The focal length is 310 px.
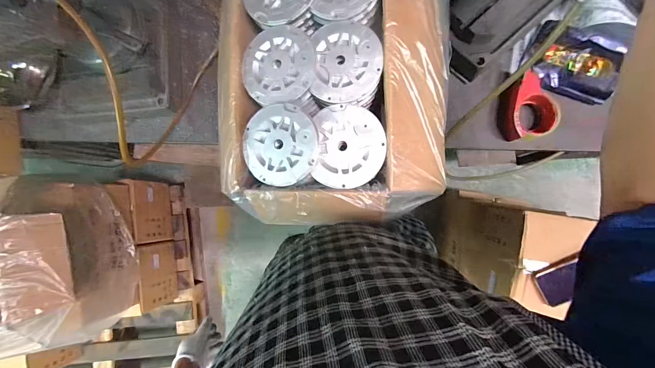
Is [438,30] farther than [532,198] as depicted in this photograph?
No

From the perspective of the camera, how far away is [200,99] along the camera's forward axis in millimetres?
767

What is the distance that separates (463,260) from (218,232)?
111.3 centimetres

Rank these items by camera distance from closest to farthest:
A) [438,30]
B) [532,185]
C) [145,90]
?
[438,30], [145,90], [532,185]

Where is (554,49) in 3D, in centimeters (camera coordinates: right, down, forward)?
(46.9, -27.9, 63.5)

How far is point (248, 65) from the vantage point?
539 millimetres

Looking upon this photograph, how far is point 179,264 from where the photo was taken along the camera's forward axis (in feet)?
4.376

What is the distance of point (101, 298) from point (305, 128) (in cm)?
90.4

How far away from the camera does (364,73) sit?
505 millimetres

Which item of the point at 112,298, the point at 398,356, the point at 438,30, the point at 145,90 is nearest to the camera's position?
the point at 398,356

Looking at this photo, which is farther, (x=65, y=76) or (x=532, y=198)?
(x=532, y=198)

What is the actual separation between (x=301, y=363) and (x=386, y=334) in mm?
67

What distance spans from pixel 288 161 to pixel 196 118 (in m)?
0.393

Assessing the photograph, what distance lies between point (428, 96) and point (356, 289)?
1.211 feet

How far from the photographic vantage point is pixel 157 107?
0.735 m

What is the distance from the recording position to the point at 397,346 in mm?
220

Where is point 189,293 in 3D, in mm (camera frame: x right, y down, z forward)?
(-605, 479, 1344)

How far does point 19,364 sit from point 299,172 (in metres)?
1.535

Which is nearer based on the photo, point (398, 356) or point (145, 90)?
point (398, 356)

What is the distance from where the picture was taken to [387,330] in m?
0.236

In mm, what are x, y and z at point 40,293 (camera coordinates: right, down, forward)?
(-665, 255, 711)

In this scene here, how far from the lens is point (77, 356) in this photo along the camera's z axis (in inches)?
52.02

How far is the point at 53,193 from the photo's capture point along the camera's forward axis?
876mm
